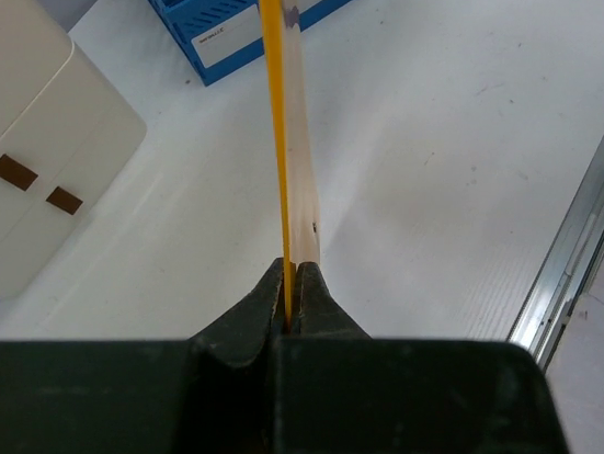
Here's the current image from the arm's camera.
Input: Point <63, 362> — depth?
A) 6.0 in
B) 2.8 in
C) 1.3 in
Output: C) 1.3 in
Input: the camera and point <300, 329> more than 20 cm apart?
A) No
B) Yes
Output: A) No
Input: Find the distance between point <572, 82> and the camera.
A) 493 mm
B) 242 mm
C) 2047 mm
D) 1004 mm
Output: A) 493 mm
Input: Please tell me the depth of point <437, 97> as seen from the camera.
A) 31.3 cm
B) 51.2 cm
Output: B) 51.2 cm
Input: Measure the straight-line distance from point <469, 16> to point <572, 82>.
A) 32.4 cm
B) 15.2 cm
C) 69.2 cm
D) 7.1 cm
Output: B) 15.2 cm
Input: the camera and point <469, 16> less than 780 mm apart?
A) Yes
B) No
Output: A) Yes
